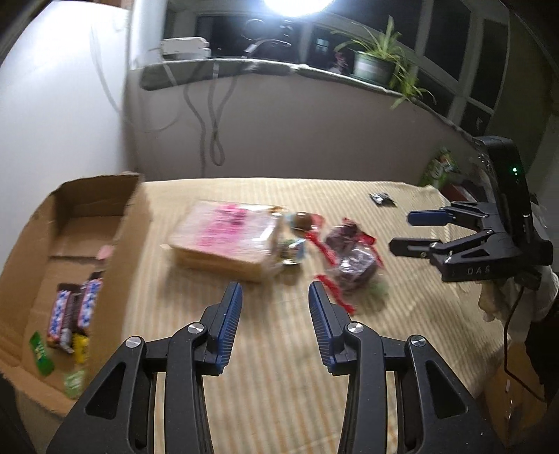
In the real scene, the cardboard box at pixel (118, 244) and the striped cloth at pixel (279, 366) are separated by 17 cm, point to point.
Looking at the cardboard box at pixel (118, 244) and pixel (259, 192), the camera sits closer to the cardboard box at pixel (118, 244).
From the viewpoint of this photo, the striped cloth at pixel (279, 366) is 15 cm away.
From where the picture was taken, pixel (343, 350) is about 7 cm away.
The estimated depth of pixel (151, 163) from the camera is 58 cm.
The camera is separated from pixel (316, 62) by 100 cm.
